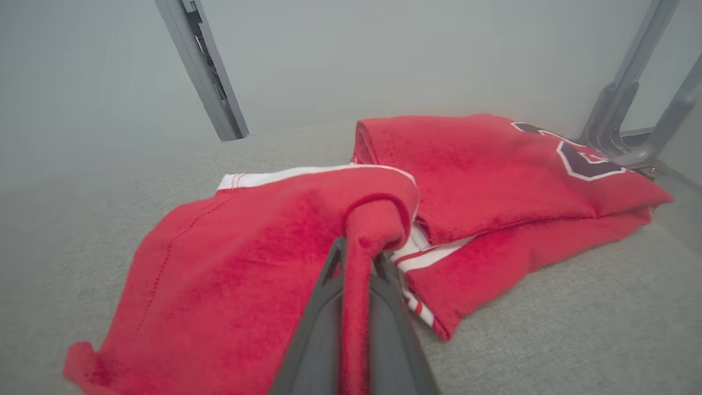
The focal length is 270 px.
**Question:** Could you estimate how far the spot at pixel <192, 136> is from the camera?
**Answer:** 617 millimeters

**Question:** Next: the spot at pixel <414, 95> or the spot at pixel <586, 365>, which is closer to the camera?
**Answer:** The spot at pixel <586, 365>

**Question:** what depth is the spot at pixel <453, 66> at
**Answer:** 599 millimeters

